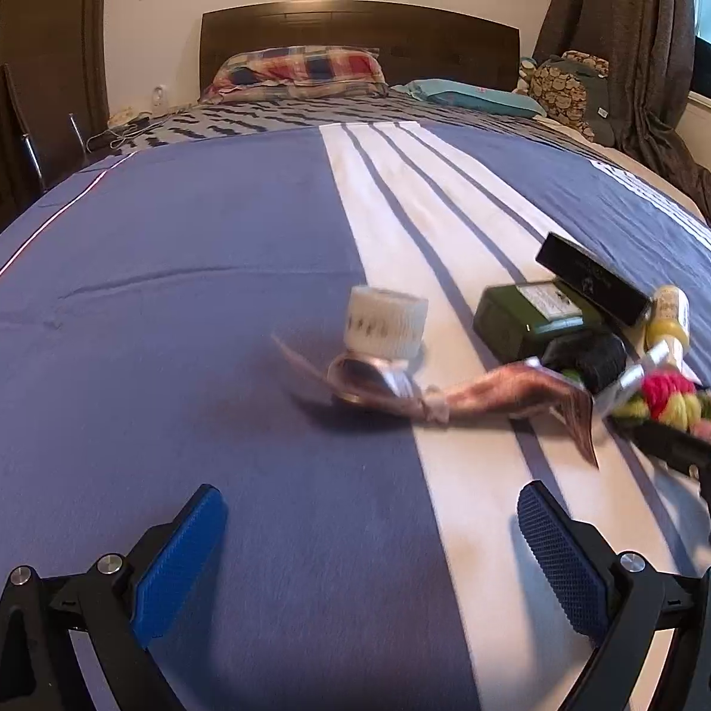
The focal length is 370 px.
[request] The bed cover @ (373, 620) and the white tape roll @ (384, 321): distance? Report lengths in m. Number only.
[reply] 0.110
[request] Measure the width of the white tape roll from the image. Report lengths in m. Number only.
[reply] 0.032
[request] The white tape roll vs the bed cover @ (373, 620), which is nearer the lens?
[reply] bed cover
